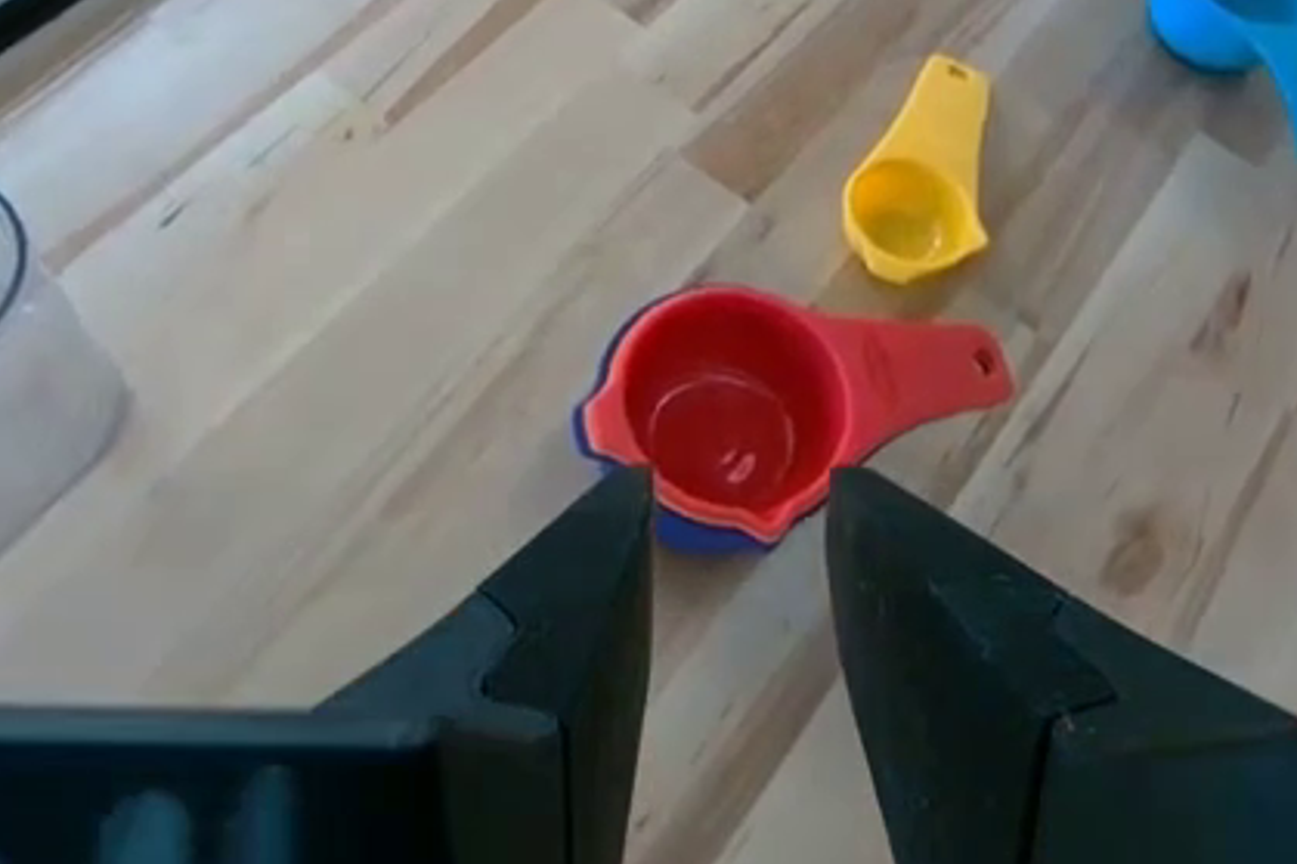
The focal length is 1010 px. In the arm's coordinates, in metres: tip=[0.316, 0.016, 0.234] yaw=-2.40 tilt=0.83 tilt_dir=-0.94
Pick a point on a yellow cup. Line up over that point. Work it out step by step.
Yellow cup: pixel (914, 227)
Going straight down, the gripper lands at: (609, 740)
Offset right in the image ≈ 0.120 m
Offset up in the image ≈ 0.195 m
Image right, in the arm's axes = (cos(yaw), sin(yaw)) = (cos(-2.40), sin(-2.40)) = (-0.737, -0.675)
Image up, in the arm's axes = (-sin(yaw), cos(yaw)) = (0.675, -0.737)
Move = offset right * image right + offset up * image up = 0.120 * (-0.737, -0.675) + 0.195 * (0.675, -0.737) = (0.043, -0.225) m
New position = tip + move = (0.316, 0.016) + (0.043, -0.225) = (0.359, -0.209) m
Distance to move = sqrt(0.043^2 + (-0.225)^2) = 0.229 m
Lined up before moving (within 0.02 m)? 0.229 >= 0.02, so no
